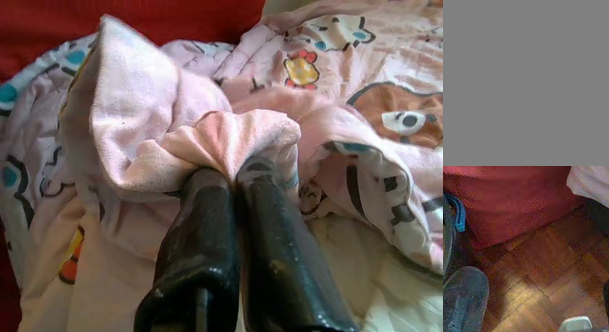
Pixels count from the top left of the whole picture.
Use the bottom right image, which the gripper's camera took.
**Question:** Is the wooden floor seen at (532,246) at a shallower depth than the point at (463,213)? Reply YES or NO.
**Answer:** NO

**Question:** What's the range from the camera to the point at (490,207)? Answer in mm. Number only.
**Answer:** 488

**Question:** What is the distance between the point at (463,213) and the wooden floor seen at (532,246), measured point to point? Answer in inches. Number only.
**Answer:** 10.4

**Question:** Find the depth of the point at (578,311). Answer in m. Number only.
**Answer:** 0.569

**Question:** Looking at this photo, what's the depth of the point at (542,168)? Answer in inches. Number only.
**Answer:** 18.8

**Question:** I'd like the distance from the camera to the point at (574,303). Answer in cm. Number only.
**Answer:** 57.5

